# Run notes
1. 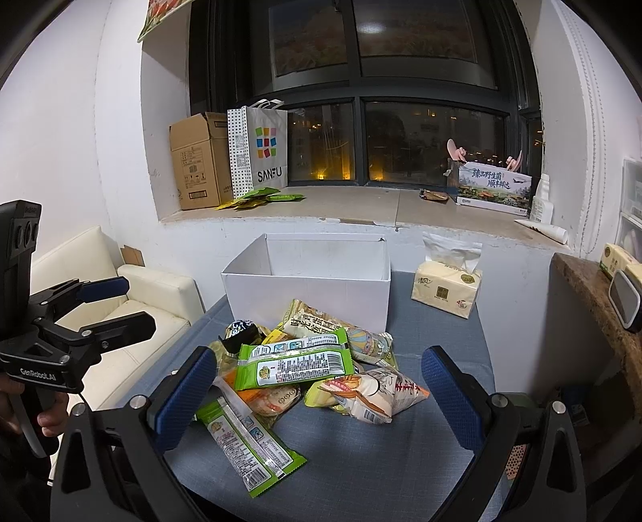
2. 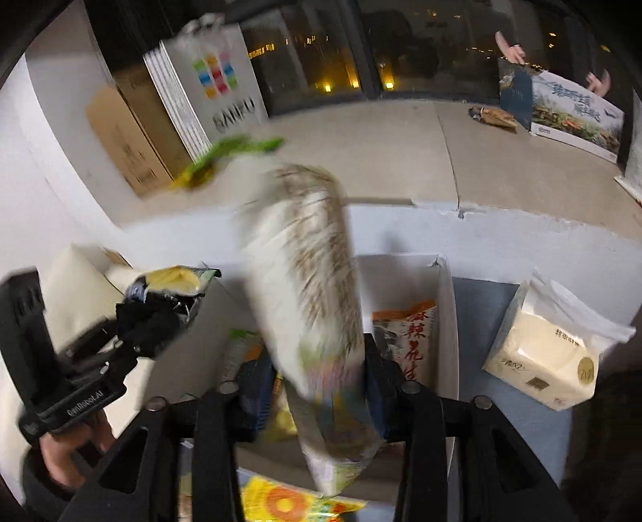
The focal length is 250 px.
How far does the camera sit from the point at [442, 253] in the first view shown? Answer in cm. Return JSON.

{"result_cm": 44.3}

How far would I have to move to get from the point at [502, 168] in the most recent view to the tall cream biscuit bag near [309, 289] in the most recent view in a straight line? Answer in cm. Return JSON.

{"result_cm": 34.7}

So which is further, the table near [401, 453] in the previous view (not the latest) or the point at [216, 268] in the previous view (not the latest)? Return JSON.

{"result": "point at [216, 268] in the previous view (not the latest)"}

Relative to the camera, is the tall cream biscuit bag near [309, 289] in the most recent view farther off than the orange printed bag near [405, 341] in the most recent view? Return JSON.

{"result": false}

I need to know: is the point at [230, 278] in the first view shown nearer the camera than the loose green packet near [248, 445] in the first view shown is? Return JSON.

{"result": false}

